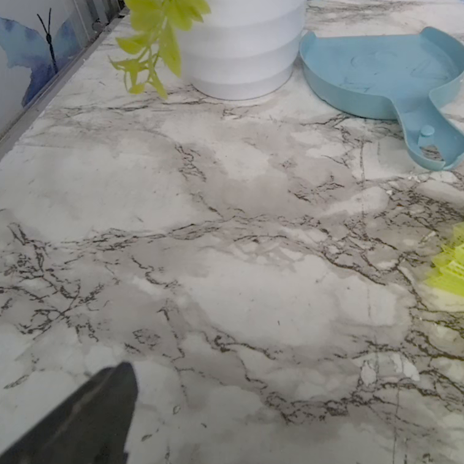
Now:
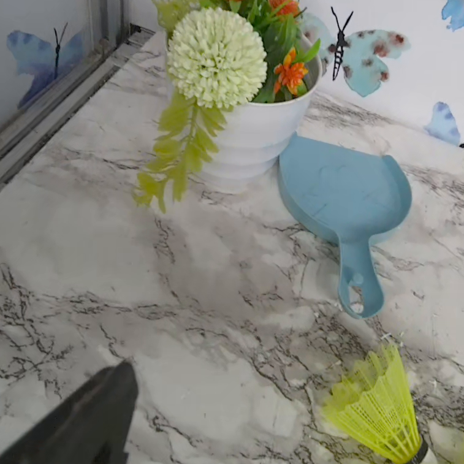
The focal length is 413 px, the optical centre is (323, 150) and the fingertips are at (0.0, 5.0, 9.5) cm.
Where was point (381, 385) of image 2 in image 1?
out of view
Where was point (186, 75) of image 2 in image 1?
out of view
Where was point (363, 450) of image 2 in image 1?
out of view
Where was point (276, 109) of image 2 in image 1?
out of view
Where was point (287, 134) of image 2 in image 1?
[295, 1]
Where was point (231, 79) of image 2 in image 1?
out of view
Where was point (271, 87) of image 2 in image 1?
out of view
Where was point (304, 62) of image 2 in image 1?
out of view
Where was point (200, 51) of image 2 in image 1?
out of view
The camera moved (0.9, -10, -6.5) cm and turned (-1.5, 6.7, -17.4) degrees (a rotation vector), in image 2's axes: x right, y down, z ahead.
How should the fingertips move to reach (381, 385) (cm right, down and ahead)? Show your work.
In image 1: out of view, so can't triangulate
Estimated depth ≈ 26.3 cm
Right of the camera ≈ 3.7 cm
Down from the camera ≈ 14.0 cm
Offset = (right, down, depth) − fingertips = (3.7, 14.0, 26.3) − (0.0, 5.0, 9.5) = (3.7, 9.0, 16.8) cm
Between the fingers? no
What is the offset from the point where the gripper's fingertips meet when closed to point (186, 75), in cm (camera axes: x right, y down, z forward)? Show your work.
In image 1: out of view, so can't triangulate
Estimated depth ≈ 26.2 cm
Right of the camera ≈ -8.7 cm
Down from the camera ≈ -4.5 cm
Offset = (right, down, depth) − fingertips = (-8.7, -4.5, 26.2) − (0.0, 5.0, 9.5) = (-8.7, -9.5, 16.7) cm
Between the fingers? no
